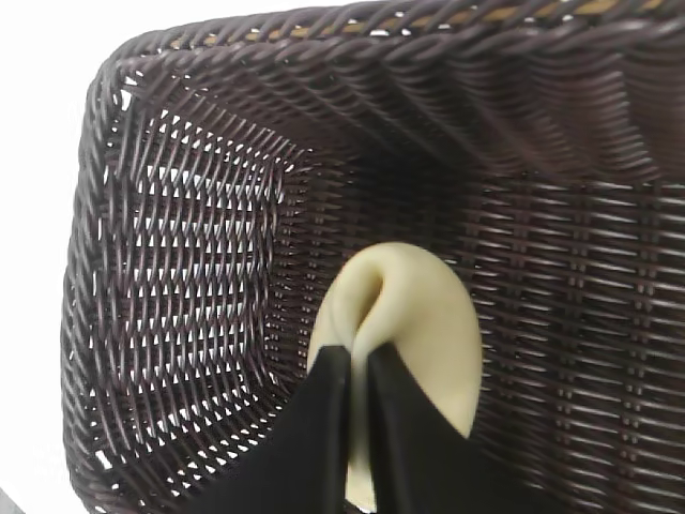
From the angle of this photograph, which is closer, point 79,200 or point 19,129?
point 79,200

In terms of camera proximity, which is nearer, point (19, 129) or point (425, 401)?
point (425, 401)

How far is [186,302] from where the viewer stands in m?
0.26

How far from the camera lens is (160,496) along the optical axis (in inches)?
8.71

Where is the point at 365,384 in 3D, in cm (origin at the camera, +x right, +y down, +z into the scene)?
(0.4, 2.7, 10.7)

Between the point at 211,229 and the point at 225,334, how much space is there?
0.177 feet

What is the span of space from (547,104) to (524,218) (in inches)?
2.82

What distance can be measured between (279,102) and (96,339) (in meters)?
0.13

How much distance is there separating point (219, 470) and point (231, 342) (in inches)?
2.51

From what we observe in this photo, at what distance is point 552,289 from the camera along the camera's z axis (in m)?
0.21

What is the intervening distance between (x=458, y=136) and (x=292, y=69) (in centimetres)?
6.3

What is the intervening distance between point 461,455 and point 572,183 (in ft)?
0.51

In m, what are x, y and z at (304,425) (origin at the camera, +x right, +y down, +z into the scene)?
(-0.006, 0.028, 0.085)

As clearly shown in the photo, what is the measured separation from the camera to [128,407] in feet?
0.80

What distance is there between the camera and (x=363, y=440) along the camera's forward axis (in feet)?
0.34

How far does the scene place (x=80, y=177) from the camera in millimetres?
228

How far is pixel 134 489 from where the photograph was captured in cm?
22.3

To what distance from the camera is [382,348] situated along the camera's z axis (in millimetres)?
114

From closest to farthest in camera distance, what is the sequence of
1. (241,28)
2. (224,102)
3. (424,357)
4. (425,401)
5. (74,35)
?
(425,401)
(424,357)
(241,28)
(224,102)
(74,35)

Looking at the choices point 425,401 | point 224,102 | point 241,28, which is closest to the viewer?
point 425,401

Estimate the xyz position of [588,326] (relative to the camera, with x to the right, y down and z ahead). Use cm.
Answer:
(8.7, 2.9, 19.9)

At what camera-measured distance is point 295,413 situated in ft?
0.29
